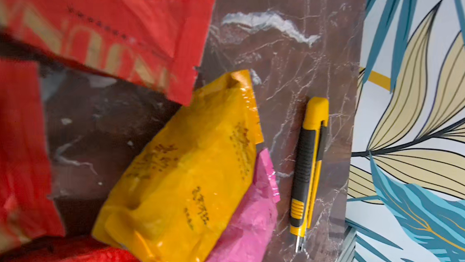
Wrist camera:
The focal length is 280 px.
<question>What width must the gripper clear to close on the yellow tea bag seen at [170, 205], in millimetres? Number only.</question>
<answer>57</answer>
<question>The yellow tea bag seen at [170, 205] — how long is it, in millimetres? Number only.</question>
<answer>109</answer>
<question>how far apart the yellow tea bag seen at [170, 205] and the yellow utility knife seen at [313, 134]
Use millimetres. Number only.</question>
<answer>180</answer>
